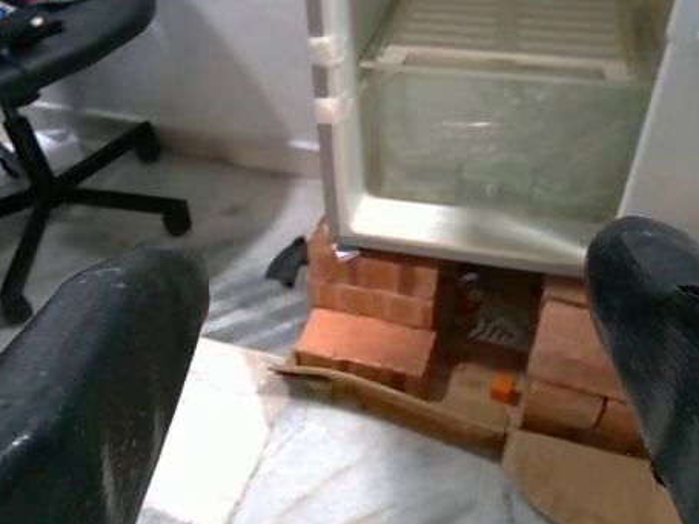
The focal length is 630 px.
Question: how far away is the spot at pixel (352, 401) from the spot at pixel (622, 346)
(in centimetres) A rough figure will do. Reply in plain English.
Answer: It comes to 91 cm.

Question: Depth estimate for the spot at pixel (696, 132), please. (in centimetres) A rough figure will do. Reply in plain English.
Answer: That's 56 cm.

Question: Does the spot at pixel (327, 179) lie farther from the camera than the spot at pixel (622, 346)? True or false?
Answer: true

Question: Please report the distance between the lens and the spot at pixel (352, 401). (in centimetres) A rough figure will do. Reply in plain English.
Answer: That's 97 cm.

